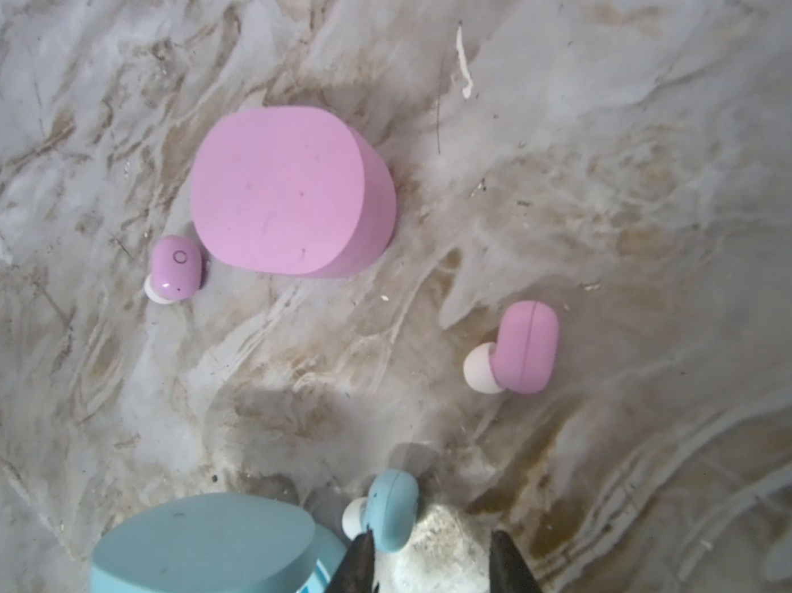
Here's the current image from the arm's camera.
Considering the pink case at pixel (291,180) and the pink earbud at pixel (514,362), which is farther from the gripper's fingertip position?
The pink case.
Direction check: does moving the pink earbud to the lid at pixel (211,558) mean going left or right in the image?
Left.
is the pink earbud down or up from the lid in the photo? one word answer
Up.
